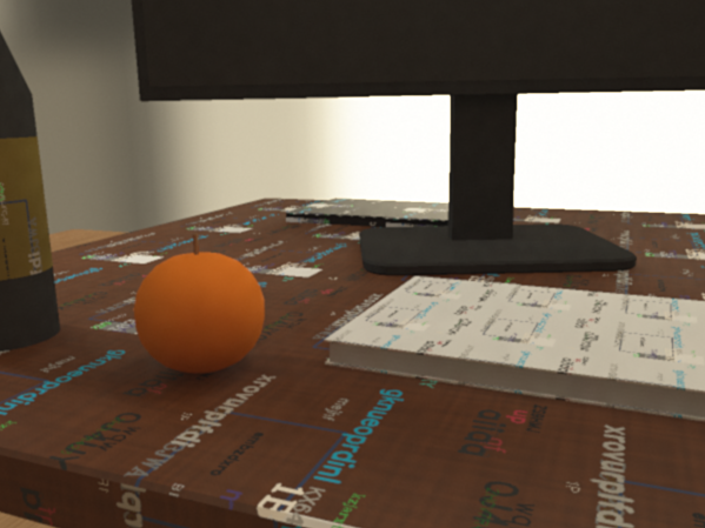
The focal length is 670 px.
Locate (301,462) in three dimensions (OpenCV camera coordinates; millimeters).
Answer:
(-19, 73, 247)

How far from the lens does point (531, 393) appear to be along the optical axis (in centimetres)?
30.2

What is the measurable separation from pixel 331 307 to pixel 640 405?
210mm

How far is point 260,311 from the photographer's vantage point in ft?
1.080

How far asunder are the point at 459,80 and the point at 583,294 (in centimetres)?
23.8

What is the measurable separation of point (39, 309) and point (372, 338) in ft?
0.631

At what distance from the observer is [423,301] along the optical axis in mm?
405

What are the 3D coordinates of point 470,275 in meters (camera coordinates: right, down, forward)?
(0.091, 0.009, 0.520)

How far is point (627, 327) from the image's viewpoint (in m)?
0.351

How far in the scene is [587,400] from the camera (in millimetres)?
294

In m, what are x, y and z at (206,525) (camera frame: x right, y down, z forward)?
(-0.049, 0.089, 0.228)

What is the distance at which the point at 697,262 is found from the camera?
550 mm

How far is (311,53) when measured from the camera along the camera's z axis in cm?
56.1

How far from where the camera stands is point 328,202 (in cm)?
86.0

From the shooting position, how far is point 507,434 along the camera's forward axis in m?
0.266
